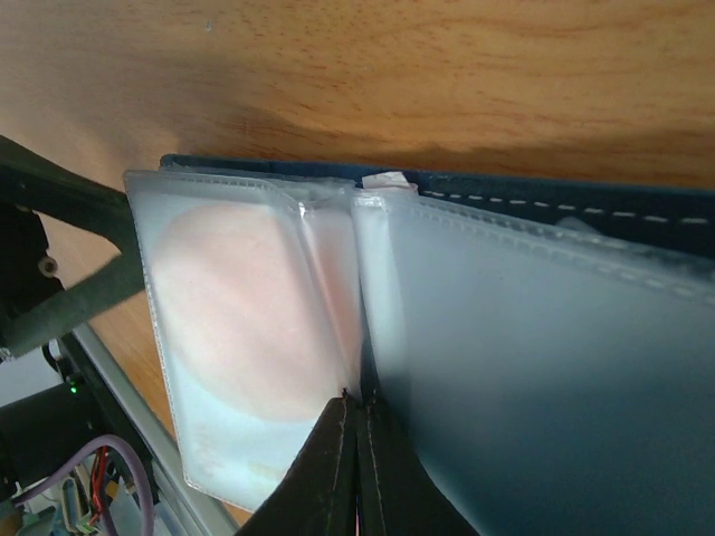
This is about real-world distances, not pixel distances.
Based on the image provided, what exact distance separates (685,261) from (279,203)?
0.201ft

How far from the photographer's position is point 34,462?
30.6 cm

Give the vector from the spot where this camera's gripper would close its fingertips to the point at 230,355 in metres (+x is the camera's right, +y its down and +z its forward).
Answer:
(-0.030, -0.012, 0.009)

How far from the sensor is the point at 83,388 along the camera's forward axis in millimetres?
343

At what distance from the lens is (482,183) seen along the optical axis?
0.205 ft

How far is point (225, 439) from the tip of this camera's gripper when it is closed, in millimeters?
46

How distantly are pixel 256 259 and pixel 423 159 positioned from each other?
0.040 metres

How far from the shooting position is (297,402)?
9.8 cm

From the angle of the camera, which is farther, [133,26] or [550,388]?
[133,26]

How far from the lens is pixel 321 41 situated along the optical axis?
80 mm

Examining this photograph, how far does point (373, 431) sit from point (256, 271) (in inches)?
1.54

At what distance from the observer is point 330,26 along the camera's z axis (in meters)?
0.077

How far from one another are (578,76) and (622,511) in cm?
5.7

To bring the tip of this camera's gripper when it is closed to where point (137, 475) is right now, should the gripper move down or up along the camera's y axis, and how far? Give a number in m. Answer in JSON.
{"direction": "down", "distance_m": 0.108}

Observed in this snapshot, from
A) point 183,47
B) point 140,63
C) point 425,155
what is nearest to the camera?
point 425,155

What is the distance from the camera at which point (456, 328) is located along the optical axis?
0.227 ft

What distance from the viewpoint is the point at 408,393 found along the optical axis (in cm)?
8.1

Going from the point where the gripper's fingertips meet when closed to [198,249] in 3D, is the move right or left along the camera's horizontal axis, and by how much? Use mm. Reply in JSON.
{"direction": "left", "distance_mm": 35}

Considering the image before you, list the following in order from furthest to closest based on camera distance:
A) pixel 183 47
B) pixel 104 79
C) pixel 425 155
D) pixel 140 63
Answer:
pixel 104 79 > pixel 140 63 > pixel 183 47 > pixel 425 155

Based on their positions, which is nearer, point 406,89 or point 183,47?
point 406,89

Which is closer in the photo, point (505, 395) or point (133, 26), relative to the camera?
point (505, 395)

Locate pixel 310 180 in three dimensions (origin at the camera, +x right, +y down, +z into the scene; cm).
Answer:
(-0.9, -1.7, 8.7)

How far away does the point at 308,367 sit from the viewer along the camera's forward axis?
0.092 meters

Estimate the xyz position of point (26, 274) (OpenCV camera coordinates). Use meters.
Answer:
(-0.097, 0.003, 0.128)

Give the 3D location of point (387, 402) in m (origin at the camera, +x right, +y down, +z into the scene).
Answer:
(0.007, 0.027, 0.087)

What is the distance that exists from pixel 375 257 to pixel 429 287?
0.011 m
